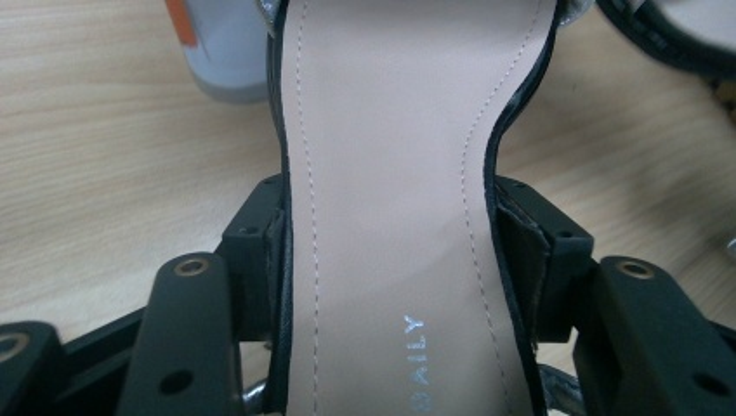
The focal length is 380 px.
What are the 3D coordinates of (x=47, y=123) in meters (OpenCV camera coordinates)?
(-0.143, -0.037, 0.167)

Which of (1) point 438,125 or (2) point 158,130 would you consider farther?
(2) point 158,130

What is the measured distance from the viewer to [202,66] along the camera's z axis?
0.179m

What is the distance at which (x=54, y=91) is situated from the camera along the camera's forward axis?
0.567ft

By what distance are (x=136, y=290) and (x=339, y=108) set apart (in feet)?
0.391

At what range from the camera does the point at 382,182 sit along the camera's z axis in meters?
0.087

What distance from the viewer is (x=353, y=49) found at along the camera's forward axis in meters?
0.093

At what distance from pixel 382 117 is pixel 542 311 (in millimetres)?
55

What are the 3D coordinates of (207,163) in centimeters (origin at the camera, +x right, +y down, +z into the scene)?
(-7.4, -2.0, 17.5)

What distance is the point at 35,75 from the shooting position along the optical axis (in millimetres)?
174

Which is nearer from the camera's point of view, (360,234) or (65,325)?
(360,234)

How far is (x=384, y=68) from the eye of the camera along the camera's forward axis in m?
0.093

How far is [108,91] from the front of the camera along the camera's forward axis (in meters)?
0.178

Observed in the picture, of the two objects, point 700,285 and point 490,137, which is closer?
point 490,137

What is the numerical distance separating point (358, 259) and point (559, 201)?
166 millimetres

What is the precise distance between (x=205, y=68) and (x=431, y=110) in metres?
0.135

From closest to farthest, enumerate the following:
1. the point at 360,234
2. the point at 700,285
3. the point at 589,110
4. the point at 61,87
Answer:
the point at 360,234 < the point at 61,87 < the point at 700,285 < the point at 589,110

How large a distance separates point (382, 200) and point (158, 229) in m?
0.119

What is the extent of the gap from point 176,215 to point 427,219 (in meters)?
0.126

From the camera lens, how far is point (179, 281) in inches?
2.65

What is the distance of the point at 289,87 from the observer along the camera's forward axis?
9.2 cm

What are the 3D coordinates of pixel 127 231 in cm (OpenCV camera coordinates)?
(-10.1, 1.0, 15.7)

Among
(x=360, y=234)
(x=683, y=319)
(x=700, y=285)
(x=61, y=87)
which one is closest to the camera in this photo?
(x=683, y=319)
